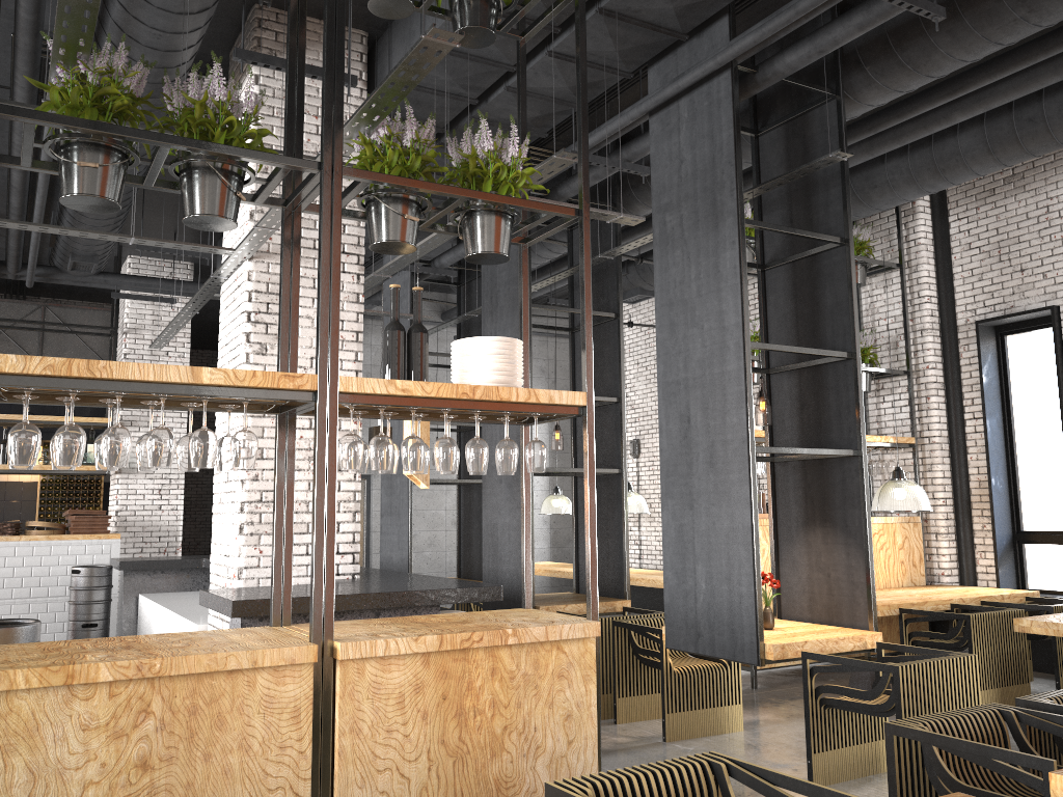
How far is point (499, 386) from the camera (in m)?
4.208
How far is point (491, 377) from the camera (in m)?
4.213
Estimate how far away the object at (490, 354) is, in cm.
424.7
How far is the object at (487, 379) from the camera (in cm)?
423.1
